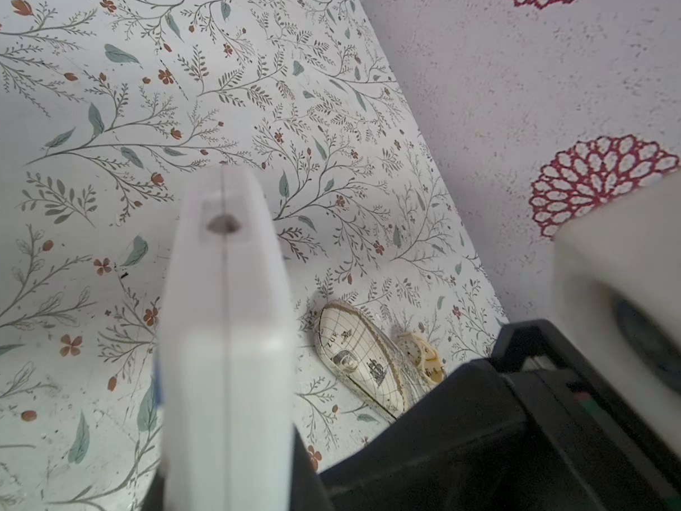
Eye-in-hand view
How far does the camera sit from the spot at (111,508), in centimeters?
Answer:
21 cm
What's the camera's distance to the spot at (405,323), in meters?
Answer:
0.50 m
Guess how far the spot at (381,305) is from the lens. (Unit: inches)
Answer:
19 in
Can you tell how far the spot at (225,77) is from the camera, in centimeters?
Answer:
39 cm
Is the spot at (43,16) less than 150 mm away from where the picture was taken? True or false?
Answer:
false
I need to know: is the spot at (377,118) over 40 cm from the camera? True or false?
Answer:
true
